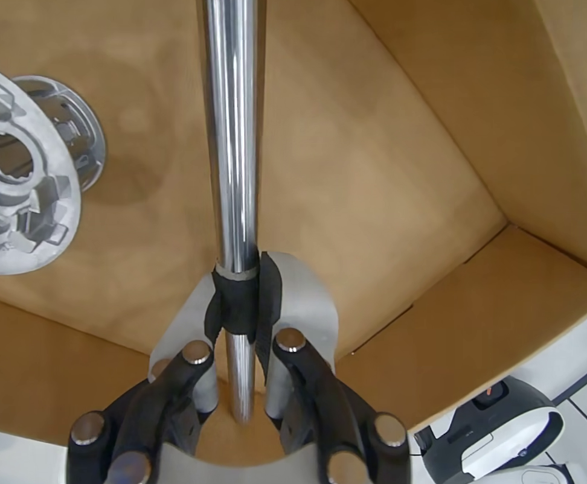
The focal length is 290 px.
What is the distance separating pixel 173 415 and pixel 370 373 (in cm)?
15.6

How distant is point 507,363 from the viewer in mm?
138

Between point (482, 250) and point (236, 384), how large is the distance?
161 mm

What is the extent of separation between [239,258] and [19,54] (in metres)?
0.108

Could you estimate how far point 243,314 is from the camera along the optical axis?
10.9 centimetres

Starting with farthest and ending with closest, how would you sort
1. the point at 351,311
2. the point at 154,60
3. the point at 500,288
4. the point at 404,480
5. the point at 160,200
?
the point at 351,311
the point at 500,288
the point at 160,200
the point at 154,60
the point at 404,480

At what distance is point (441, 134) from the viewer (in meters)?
0.147

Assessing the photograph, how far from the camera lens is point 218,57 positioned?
2.67 inches

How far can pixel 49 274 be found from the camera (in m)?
0.131

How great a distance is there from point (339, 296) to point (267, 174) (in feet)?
0.300

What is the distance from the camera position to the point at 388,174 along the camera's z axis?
151mm

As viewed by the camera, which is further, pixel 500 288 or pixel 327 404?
pixel 500 288

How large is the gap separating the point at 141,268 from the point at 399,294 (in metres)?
0.158

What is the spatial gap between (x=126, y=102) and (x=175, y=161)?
0.094 ft

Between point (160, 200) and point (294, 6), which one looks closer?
point (294, 6)

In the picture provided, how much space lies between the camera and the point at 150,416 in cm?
6.1

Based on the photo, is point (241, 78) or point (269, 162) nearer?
point (241, 78)

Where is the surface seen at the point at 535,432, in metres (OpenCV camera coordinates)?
(1.083, 0.844, 1.288)

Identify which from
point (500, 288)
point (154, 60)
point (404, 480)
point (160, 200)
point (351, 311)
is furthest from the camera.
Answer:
point (351, 311)

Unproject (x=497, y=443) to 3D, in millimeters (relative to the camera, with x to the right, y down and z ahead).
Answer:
(903, 886, 1275)

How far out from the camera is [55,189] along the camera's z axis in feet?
0.231

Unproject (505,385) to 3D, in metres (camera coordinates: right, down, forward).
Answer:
(0.984, 0.671, 1.380)

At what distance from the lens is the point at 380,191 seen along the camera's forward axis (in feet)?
0.507
